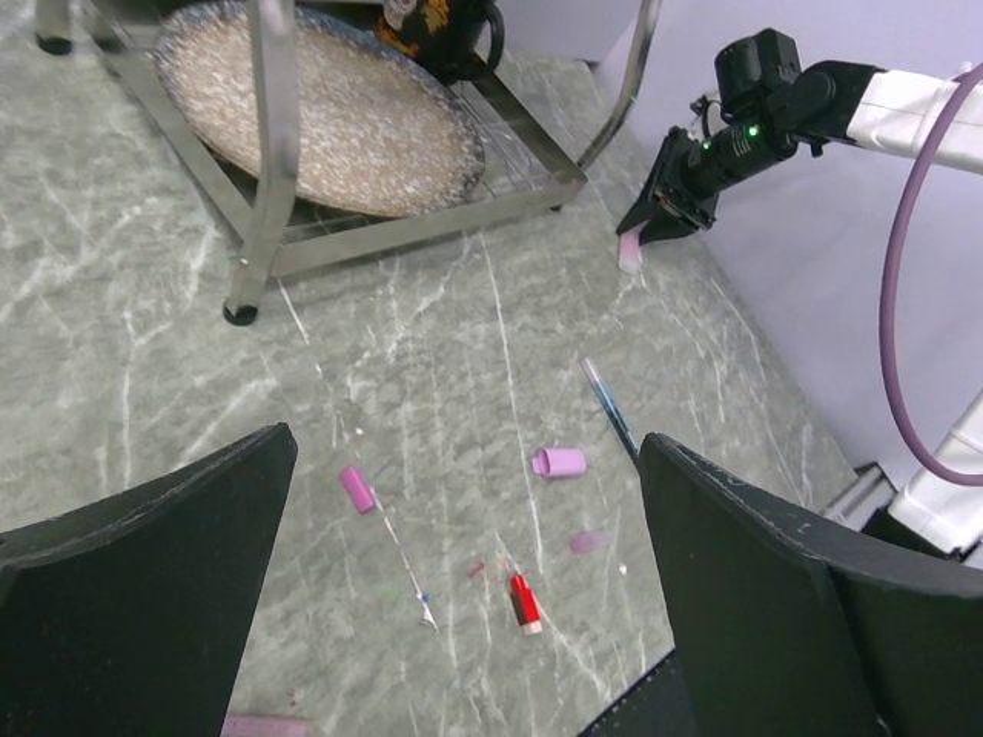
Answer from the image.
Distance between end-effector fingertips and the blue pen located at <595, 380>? 44.7 cm
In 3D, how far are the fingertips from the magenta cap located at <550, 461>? 34.9 cm
